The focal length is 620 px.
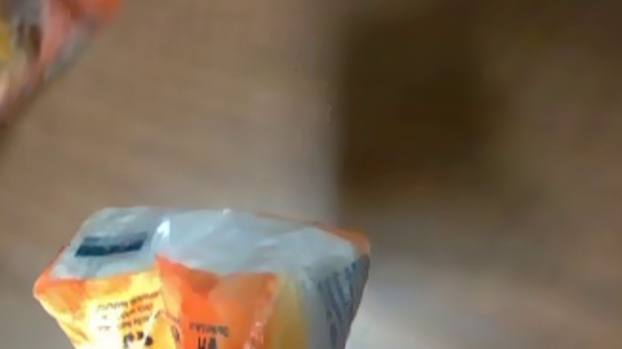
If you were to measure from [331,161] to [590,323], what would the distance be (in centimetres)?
8.1

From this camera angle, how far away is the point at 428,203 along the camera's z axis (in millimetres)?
174

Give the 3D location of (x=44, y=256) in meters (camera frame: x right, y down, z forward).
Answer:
(-0.090, 0.028, 0.200)

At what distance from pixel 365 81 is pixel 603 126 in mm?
61

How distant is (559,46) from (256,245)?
0.113 metres

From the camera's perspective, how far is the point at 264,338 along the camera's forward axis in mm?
72

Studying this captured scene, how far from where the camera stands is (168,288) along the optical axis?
8.1 centimetres

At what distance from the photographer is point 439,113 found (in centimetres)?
17.1

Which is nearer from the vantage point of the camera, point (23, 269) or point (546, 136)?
point (546, 136)

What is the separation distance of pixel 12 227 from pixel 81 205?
2.9 centimetres

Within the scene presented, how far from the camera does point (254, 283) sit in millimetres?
73

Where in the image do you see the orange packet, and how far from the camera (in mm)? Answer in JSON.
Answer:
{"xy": [214, 338], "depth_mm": 74}

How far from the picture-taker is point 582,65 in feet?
0.537

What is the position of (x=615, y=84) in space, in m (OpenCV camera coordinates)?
(0.074, -0.022, 0.163)

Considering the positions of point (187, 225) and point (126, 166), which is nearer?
point (187, 225)

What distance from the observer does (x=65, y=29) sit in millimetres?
179

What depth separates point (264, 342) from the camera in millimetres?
72

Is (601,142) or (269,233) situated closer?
(269,233)
